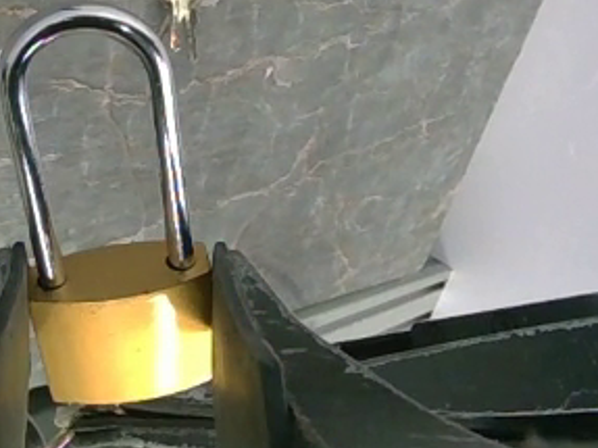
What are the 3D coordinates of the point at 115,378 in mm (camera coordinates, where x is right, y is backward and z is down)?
(-31, -152, 26)

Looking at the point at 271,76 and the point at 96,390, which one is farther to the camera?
the point at 271,76

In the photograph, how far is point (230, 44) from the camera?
381 mm

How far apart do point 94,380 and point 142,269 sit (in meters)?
0.020

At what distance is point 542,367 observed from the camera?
0.218 meters

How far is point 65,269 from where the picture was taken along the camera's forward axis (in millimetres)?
152

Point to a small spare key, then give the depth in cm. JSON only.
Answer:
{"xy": [180, 1], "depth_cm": 33.6}

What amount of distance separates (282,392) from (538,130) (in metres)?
0.654

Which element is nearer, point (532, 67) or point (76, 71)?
point (76, 71)

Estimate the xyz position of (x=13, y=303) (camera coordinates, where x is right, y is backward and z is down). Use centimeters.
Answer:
(-3.7, -11.3, 1.0)

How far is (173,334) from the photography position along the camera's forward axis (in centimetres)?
15.2

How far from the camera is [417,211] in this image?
0.657 meters

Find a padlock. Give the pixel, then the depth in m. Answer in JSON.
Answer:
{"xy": [121, 315], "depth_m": 0.147}

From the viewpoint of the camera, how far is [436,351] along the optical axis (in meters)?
0.218

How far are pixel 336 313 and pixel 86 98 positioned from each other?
0.325m

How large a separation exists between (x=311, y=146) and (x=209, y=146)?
9.2 cm

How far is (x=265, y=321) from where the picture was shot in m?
0.111

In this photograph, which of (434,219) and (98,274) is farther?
(434,219)

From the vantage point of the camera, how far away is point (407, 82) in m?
0.539
